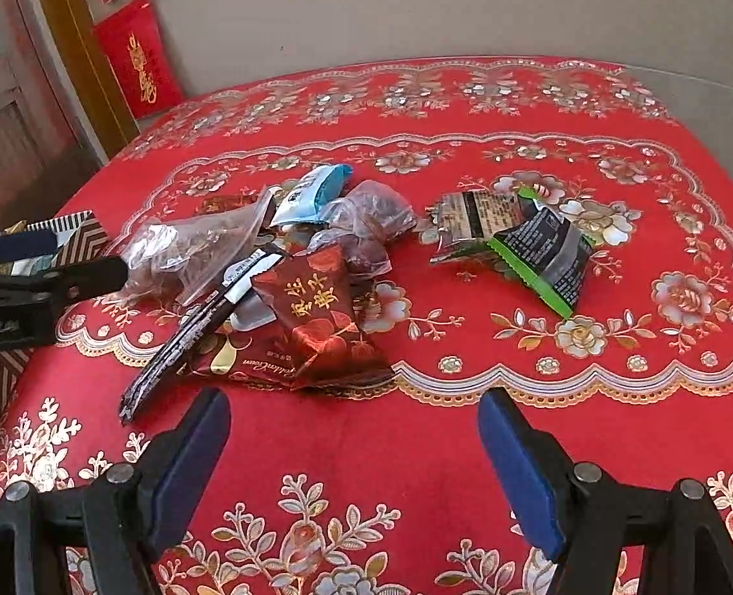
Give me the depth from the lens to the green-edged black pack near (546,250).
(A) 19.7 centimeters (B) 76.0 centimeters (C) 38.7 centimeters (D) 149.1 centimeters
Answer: A
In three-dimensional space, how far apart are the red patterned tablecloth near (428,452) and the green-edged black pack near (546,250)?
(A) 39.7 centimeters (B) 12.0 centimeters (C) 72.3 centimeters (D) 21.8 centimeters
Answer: B
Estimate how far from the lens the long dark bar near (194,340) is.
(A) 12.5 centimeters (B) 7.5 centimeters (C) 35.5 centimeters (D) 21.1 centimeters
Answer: D
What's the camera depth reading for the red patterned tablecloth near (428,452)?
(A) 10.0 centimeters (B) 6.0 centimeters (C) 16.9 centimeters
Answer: C
